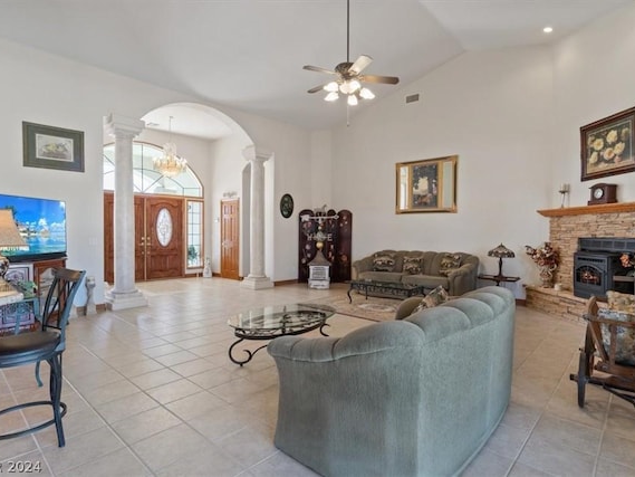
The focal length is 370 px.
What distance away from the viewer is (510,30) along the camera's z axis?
19.1ft

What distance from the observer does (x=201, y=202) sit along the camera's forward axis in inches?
422

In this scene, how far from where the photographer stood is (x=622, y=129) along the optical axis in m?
4.79

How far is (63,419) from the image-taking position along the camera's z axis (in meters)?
2.57

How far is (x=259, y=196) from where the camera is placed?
839cm

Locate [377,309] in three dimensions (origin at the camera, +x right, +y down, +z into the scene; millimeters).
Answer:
(985, 1163, 5940)

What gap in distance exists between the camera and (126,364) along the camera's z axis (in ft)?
11.8

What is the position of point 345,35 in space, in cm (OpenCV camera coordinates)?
(46, -330, 594)

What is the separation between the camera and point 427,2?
5410mm

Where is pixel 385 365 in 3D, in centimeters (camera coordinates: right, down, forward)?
(31, 57, 163)

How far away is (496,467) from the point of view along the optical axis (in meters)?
2.01

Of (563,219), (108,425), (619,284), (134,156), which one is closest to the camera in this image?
(108,425)

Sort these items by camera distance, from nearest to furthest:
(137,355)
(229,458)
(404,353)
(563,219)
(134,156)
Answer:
(404,353), (229,458), (137,355), (563,219), (134,156)

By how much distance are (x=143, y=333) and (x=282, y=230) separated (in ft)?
14.9

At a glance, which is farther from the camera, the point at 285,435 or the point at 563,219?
the point at 563,219

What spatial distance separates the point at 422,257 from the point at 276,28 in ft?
15.9

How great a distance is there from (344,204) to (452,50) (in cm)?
400

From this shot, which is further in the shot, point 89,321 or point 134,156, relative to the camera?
point 134,156

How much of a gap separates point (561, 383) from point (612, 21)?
5015 millimetres

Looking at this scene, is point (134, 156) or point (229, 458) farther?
point (134, 156)

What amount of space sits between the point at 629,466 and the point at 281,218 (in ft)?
24.5

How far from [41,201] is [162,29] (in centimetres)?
291

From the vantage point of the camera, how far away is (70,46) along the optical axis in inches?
208
